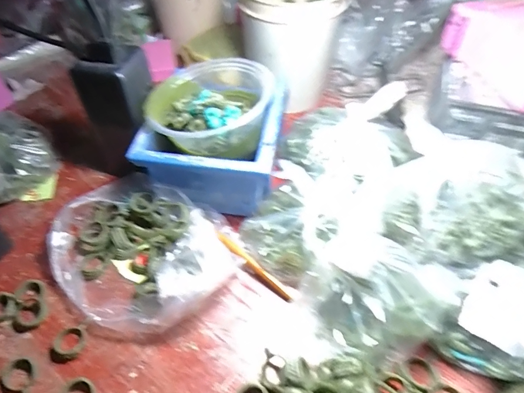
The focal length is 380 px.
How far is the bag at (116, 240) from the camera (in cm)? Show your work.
Opposite edges: (80, 312), (223, 217)
Physical size ~ 14.7 cm
Size in pixels = sqrt((223 - 80)**2 + (312 - 217)**2) = 172 px
Depth = focal length * physical size / size in pixels = 380 * 14.7 / 172 = 32.5 cm
